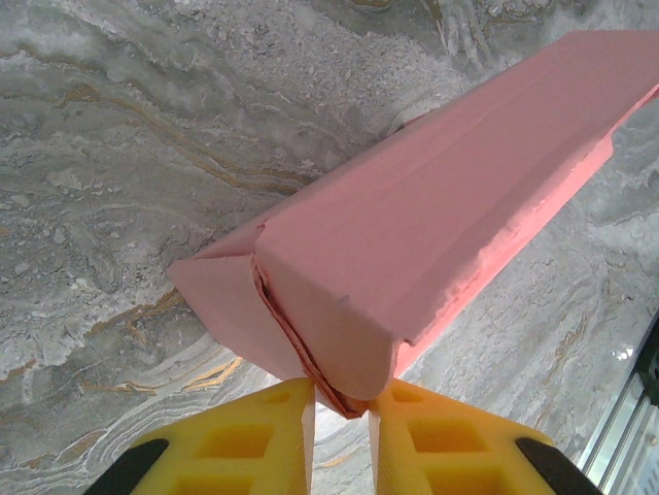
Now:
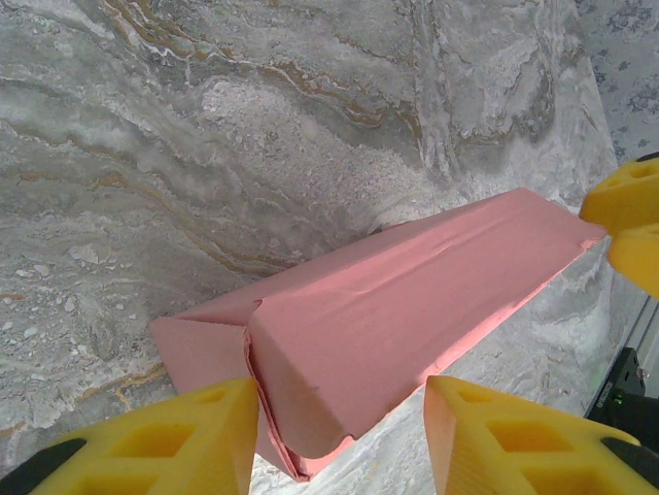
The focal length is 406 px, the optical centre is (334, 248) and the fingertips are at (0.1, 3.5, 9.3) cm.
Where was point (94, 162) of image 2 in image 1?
[56, 74]
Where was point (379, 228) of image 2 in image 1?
[400, 126]
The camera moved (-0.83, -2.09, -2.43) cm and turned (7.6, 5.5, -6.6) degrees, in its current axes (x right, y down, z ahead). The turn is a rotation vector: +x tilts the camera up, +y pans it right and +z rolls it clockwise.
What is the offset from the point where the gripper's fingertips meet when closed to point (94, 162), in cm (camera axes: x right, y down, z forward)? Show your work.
In image 1: (56, 74)
Lens distortion: small
Corrected for the turn = (56, 74) rotated by (-7.6, -5.5, 6.6) degrees = (32, 92)
Shift in y = 92 - 162 = -70 px
Pixels from centre = 92 - 248 = -156 px
Depth = (focal length * move down - pixels from centre * move ahead) / shift = (406 * (-2.09) - (-156) * (-2.43)) / (-70) = (-848.54 - 379.08) / (-70) = -1227.62 / (-70) = 17.5 cm
Right of the camera: about -10.5 cm
Down from the camera: about -3.8 cm
Offset = (right, down, depth) - fingertips = (-10.5, -3.8, 17.5) - (0.1, 3.5, 9.3) = (-10.6, -7.3, 8.2) cm
Would the fingertips close on that exact spot? no
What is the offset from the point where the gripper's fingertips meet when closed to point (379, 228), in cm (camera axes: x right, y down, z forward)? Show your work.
In image 1: (400, 126)
Lens distortion: small
Corrected for the turn = (400, 126) rotated by (-7.6, -5.5, 6.6) degrees = (369, 190)
Shift in y = 190 - 228 = -38 px
Pixels from centre = 190 - 248 = -58 px
Depth = (focal length * move down - pixels from centre * move ahead) / shift = (406 * (-2.09) - (-58) * (-2.43)) / (-38) = (-848.54 - 140.94) / (-38) = -989.48 / (-38) = 26.0 cm
Right of the camera = (x - centre x) * depth / focal length = (379 - 334) * 26.0 / 406 = 2.9 cm
Down from the camera = (y - centre y) * depth / focal length = (228 - 248) * 26.0 / 406 = -1.3 cm
Offset = (right, down, depth) - fingertips = (2.9, -1.3, 26.0) - (0.1, 3.5, 9.3) = (2.8, -4.8, 16.7) cm
Would the fingertips close on that exact spot? no
